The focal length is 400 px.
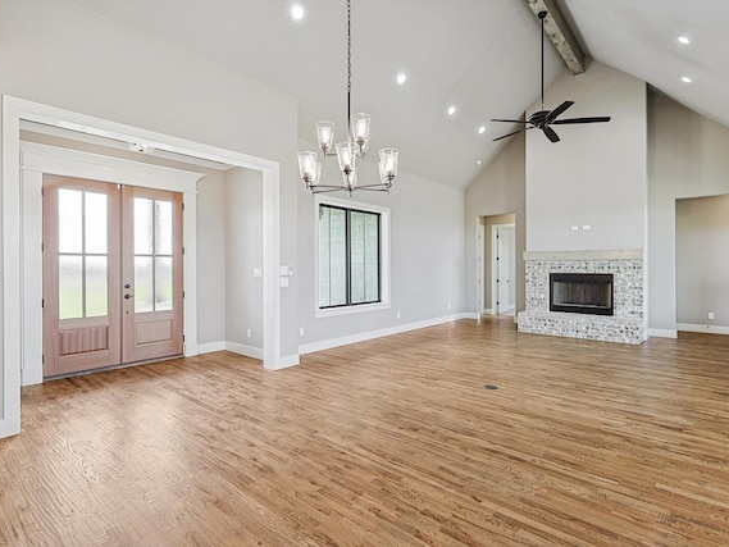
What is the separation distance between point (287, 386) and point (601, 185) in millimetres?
6605

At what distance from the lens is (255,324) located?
19.6 feet

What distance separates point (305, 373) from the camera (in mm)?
5028

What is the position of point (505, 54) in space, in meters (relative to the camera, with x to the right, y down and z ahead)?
(2.35, -3.65, 6.56)

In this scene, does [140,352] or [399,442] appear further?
[140,352]

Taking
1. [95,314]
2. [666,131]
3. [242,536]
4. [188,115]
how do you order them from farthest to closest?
[666,131]
[95,314]
[188,115]
[242,536]

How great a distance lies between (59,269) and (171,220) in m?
1.52

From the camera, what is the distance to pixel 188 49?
4184 mm

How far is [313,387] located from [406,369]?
4.44ft

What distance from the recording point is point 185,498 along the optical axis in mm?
2319

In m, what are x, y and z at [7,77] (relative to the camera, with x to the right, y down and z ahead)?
(-2.79, -1.53, 3.13)

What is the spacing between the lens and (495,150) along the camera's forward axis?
9.17m

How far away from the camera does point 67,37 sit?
341 centimetres

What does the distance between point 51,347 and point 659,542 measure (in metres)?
6.03

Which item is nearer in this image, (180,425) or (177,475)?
(177,475)

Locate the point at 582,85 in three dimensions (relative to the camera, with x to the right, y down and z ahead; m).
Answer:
(4.17, -3.60, 7.51)

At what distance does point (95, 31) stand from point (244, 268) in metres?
3.40

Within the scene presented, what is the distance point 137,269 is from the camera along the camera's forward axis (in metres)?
5.61

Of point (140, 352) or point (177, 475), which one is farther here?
point (140, 352)

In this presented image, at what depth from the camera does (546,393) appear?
4.12 meters

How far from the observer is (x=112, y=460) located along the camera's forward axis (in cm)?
281

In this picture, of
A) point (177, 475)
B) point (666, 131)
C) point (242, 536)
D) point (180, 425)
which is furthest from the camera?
point (666, 131)

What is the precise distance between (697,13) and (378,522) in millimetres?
5318
